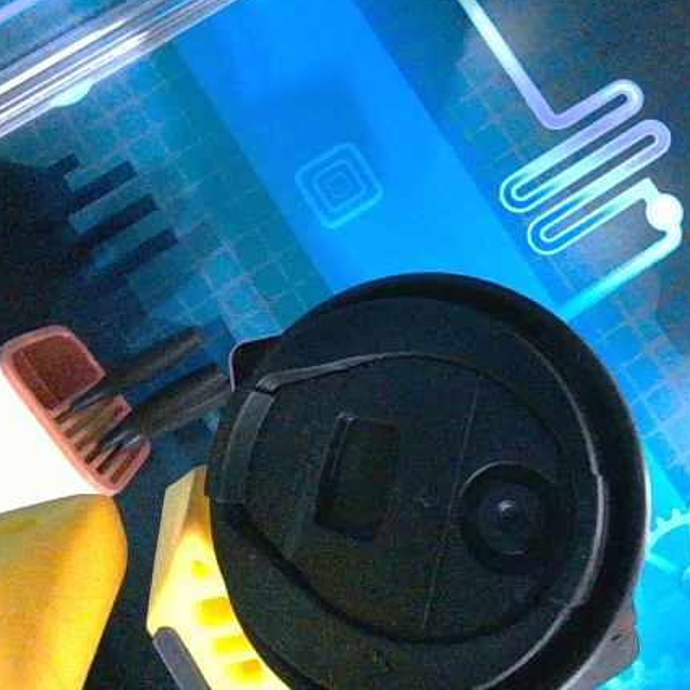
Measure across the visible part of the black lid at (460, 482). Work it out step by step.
Actual size ≈ 8.1 cm
Edges: (208, 482), (645, 482)
Size in the image = 645 - 208 = 437 px
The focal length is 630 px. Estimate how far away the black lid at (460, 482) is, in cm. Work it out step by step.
Distance = focal length · actual size / size in the image = 630 · 8.1 / 437 = 11.7 cm
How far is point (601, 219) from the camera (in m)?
0.671
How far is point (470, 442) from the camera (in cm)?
10.9
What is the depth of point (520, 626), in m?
0.099
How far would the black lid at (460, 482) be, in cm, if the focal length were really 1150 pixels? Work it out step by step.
Distance = focal length · actual size / size in the image = 1150 · 8.1 / 437 = 21.3 cm
